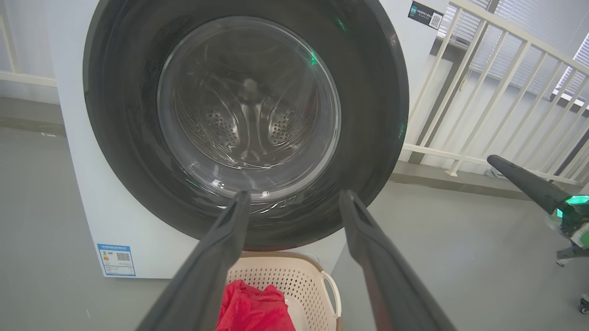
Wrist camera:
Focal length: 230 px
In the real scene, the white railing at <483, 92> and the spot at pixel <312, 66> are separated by 75 inches, point to point.
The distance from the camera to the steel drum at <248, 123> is 18 inches.
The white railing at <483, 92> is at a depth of 64 inches.
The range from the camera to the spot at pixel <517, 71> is 61 inches.
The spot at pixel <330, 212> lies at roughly 19 inches from the camera.
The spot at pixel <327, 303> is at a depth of 20 inches.
